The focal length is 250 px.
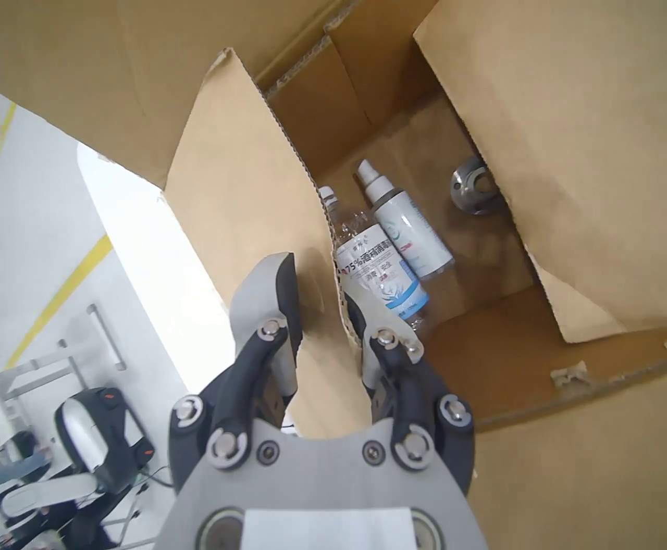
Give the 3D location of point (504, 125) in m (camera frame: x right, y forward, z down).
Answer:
(0.115, 0.150, -0.096)

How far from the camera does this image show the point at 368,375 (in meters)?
0.09

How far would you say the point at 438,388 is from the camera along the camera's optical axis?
0.256ft

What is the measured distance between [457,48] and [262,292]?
192 millimetres

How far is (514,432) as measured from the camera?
12.4 centimetres

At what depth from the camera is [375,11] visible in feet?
0.40

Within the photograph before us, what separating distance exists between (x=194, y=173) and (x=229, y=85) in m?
0.07

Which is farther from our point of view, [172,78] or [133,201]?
[133,201]

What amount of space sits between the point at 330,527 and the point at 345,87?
22.5 centimetres

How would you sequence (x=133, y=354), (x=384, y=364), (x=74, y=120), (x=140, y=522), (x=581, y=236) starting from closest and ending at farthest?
(x=384, y=364) → (x=74, y=120) → (x=581, y=236) → (x=133, y=354) → (x=140, y=522)

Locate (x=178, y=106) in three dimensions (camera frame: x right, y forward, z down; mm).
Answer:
(-80, 132, -94)

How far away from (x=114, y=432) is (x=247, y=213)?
7.088ft

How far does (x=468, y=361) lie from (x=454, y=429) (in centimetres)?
16.8

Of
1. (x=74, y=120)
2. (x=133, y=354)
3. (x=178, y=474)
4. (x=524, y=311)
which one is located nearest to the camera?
(x=178, y=474)

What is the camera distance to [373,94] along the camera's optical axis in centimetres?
19.6

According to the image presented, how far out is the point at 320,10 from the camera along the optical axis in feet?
0.37

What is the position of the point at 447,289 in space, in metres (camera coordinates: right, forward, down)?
(0.146, 0.290, 0.015)

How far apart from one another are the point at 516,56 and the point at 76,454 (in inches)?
99.48

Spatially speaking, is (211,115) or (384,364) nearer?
(384,364)

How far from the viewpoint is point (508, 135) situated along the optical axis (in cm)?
15.1

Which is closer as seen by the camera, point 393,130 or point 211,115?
point 211,115

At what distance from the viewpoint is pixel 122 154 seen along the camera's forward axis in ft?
0.48

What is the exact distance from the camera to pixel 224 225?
16.5 centimetres
